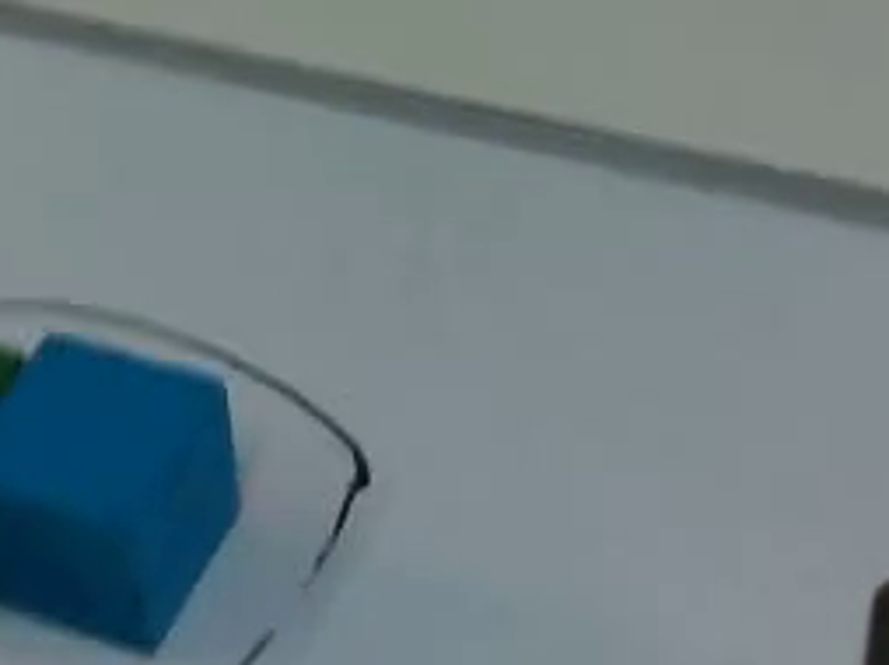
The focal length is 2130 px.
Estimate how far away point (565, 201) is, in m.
0.628
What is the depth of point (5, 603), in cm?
52.2
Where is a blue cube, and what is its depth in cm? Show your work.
Pixel: (96, 484)
Opposite edges: (51, 616), (137, 357)
Apparent size = √((137 − 51)² + (616 − 357)²) = 273 px
Real size ≈ 6.5 cm
Depth = focal length × real size / apparent size = 2130 × 6.5 / 273 = 50.7 cm
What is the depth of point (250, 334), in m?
0.596
